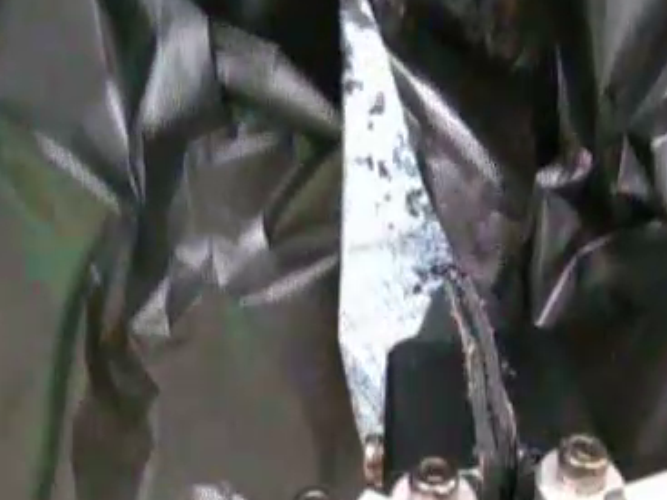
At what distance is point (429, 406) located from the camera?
0.106m

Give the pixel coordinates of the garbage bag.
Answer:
(424,291)

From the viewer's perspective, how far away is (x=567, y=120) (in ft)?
0.564

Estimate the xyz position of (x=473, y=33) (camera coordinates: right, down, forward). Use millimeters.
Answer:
(40, -46, 169)

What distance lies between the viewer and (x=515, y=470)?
0.095 meters

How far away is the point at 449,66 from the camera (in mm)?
170

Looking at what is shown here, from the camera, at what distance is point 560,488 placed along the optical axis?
87mm

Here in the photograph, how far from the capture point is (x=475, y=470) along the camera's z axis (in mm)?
94

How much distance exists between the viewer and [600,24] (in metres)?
0.159

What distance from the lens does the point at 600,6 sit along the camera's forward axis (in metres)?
0.157
